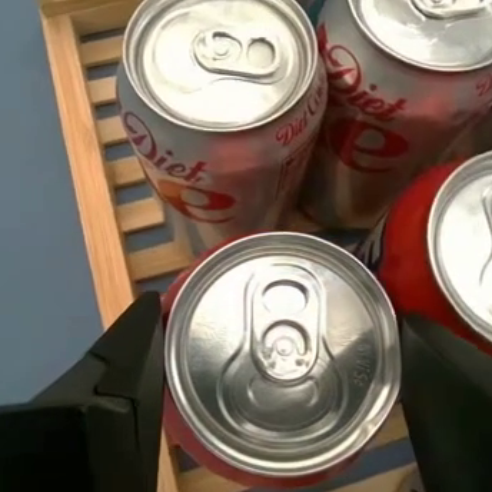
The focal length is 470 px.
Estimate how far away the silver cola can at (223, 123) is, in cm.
13.7
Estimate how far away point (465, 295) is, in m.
0.120
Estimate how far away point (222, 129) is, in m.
0.123
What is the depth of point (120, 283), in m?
0.230
